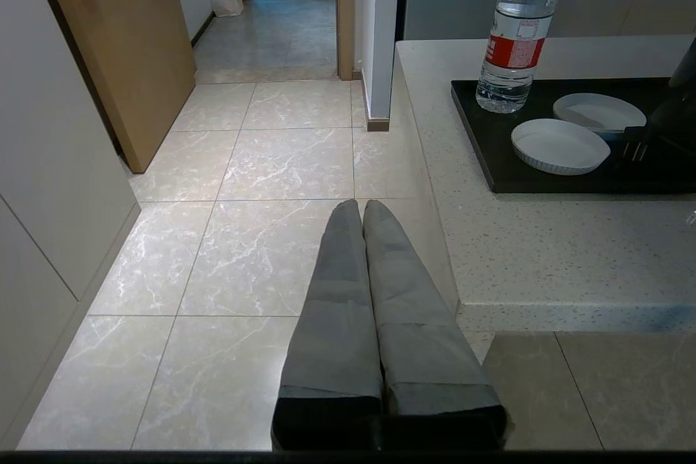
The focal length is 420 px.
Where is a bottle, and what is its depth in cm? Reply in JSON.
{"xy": [515, 75], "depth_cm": 52.3}
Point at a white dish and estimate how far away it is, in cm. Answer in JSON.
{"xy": [560, 149], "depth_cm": 48.2}
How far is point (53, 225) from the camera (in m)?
1.25
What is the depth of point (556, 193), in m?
0.45
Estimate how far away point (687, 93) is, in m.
0.45
